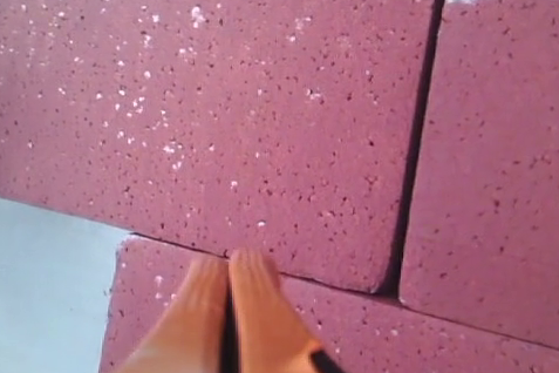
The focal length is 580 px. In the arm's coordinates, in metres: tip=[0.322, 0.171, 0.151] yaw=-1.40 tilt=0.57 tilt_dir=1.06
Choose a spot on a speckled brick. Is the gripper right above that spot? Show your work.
Speckled brick: at (508, 246)
Where the gripper would land: (359, 226)
Gap right in the image ≈ 0.051 m
Gap up in the image ≈ -0.003 m
Image right, in the arm's axes = (cos(yaw), sin(yaw)) = (cos(-1.40), sin(-1.40)) = (0.170, -0.985)
Image up, in the arm's axes = (-sin(yaw), cos(yaw)) = (0.985, 0.170)
Move = gap right × image right + gap up × image up = 0.051 × (0.170, -0.985) + (-0.003) × (0.985, 0.170) = (0.006, -0.051) m
New position = tip + move = (0.322, 0.171) + (0.006, -0.051) = (0.328, 0.120) m
Distance to move = √(0.006² + (-0.051)²) = 0.051 m
Lined up (within 0.02 m)? 0.051 ≥ 0.02, so no
